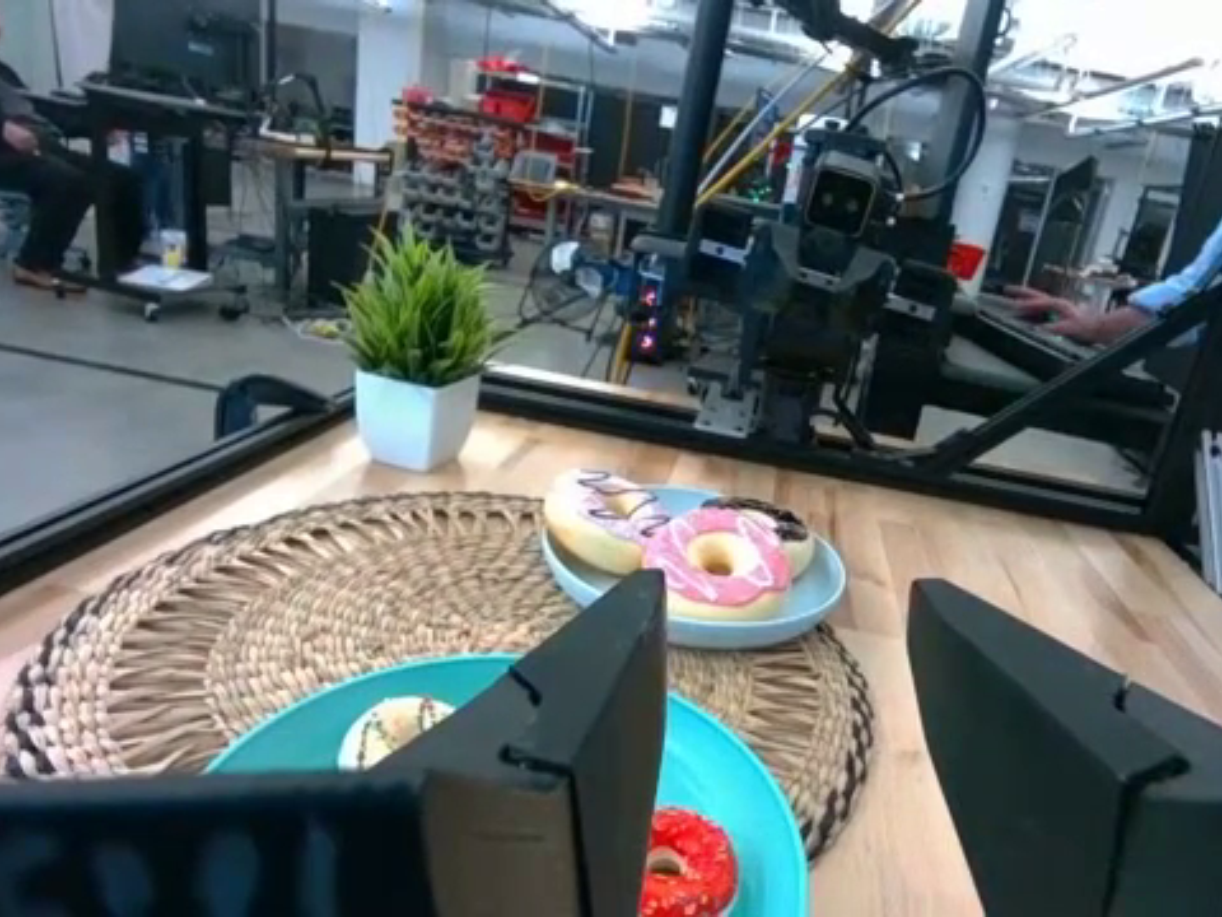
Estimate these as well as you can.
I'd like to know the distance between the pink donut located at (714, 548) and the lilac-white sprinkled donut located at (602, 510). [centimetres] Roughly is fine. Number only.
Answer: 8
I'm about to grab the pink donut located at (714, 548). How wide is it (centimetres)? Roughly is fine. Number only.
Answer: 8
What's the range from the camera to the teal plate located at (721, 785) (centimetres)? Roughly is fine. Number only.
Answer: 32
